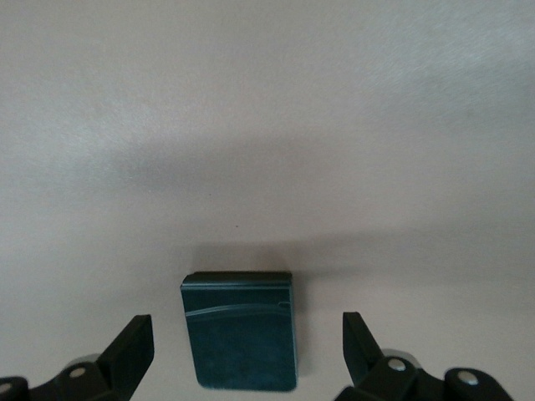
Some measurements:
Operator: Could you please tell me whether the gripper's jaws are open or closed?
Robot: The gripper's jaws are open.
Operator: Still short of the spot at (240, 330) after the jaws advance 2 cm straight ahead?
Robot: yes
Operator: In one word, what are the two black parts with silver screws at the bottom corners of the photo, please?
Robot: Gripper
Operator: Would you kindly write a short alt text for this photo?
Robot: A dark, boxy object with rounded corners sits on a plain pale surface between two black gripper jaws.
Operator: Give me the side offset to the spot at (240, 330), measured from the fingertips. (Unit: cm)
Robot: Roughly 0.7 cm to the left.
